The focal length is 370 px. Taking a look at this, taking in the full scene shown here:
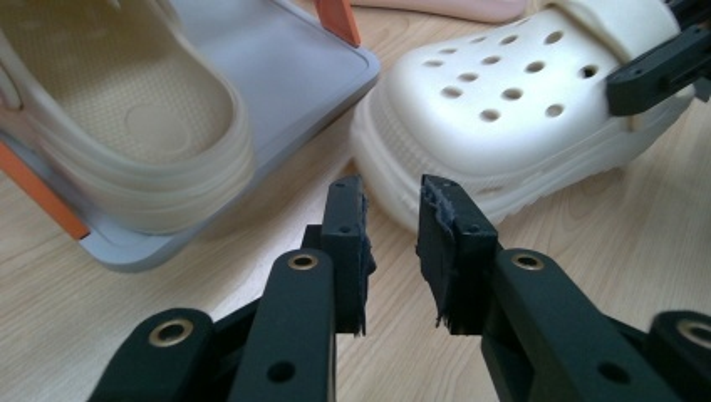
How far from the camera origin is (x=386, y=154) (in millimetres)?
172

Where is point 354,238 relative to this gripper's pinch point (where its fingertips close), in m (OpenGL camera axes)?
(-0.010, -0.006, 0.035)

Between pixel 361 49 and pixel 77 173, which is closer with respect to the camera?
pixel 77 173

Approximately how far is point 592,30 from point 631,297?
0.564ft

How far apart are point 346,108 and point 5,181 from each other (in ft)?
0.686

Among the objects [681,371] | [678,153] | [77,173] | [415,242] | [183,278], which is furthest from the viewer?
[678,153]

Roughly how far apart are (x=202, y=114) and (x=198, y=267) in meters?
0.082

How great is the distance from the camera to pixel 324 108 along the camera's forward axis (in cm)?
26.2

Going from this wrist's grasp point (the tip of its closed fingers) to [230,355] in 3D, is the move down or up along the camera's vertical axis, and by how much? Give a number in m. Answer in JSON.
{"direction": "down", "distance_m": 0.026}

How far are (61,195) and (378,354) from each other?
0.187m

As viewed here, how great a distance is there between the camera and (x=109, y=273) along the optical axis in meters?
0.185

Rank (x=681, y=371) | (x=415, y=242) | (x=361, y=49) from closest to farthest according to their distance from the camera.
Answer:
(x=681, y=371)
(x=415, y=242)
(x=361, y=49)

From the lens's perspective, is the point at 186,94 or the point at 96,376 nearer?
the point at 96,376

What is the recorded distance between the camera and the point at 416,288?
8.38 inches

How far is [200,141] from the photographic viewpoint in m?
0.187

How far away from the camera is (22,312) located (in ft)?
0.553

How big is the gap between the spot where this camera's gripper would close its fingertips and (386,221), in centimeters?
12.2

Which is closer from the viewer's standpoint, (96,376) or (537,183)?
(96,376)

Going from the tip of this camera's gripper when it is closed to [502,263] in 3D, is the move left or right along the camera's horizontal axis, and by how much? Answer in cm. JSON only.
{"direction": "right", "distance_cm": 1.9}

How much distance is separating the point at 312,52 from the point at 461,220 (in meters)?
0.249

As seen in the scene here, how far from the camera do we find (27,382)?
155 mm

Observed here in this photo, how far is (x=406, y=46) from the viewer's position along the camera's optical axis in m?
0.338

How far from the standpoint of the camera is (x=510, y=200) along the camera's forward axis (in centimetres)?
19.6

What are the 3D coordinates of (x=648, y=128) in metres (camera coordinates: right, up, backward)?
(0.175, 0.044, -0.216)

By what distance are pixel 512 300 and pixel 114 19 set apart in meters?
0.264

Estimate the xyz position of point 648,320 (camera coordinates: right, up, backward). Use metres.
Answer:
(0.187, -0.077, -0.231)

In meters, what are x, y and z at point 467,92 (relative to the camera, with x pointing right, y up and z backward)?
(0.050, 0.048, -0.162)
